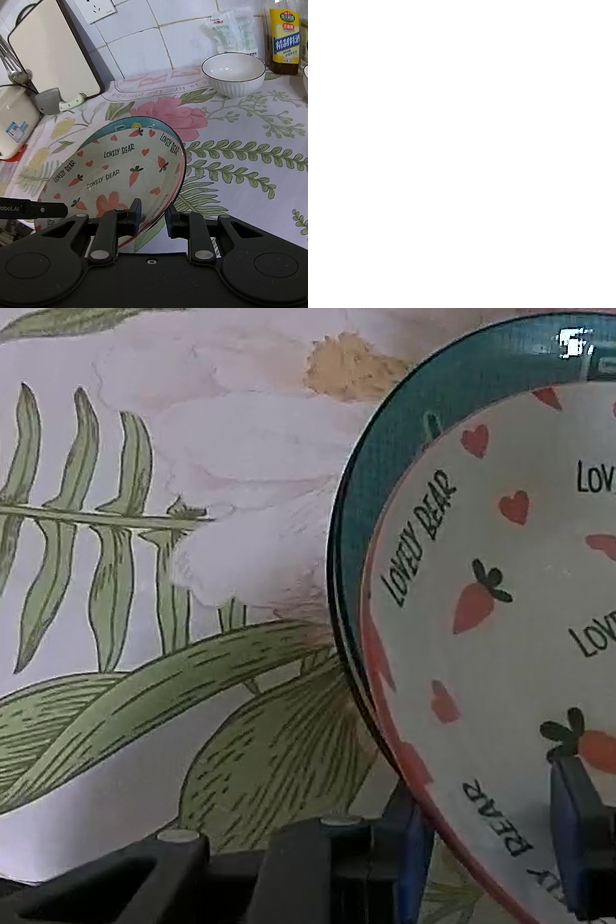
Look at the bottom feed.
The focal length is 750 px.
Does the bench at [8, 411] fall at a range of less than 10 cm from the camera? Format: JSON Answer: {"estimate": false}
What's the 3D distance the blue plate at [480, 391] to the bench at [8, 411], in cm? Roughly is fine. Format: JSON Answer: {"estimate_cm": 17}
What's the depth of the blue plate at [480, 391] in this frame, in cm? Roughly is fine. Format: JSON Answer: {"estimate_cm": 21}
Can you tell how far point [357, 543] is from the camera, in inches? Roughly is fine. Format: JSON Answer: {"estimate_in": 8}
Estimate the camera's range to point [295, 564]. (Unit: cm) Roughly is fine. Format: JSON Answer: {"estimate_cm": 24}
